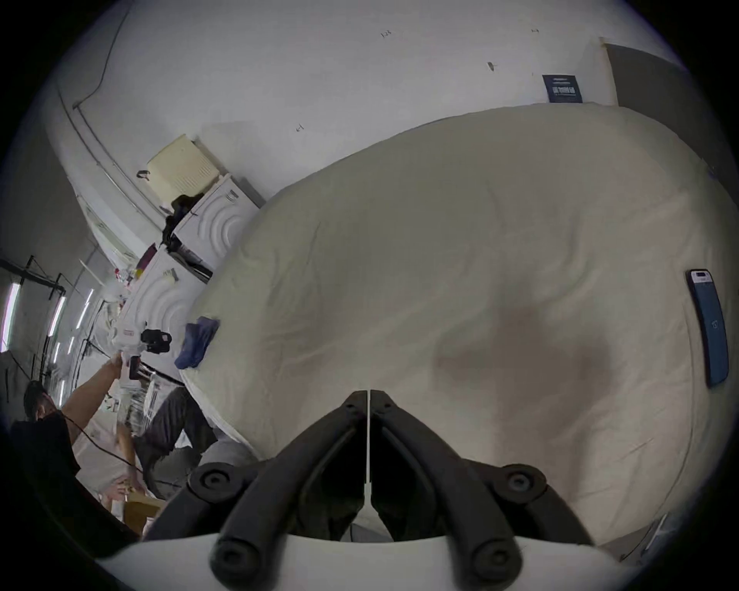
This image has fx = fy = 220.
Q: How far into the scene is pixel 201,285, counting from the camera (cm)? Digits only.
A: 98.1
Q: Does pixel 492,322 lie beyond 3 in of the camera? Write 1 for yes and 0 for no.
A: 1
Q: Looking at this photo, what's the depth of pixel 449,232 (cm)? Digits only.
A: 29.3
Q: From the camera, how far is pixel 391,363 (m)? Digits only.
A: 0.230
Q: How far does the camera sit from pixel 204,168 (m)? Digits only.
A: 1.037
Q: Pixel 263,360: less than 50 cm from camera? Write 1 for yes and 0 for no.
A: 1
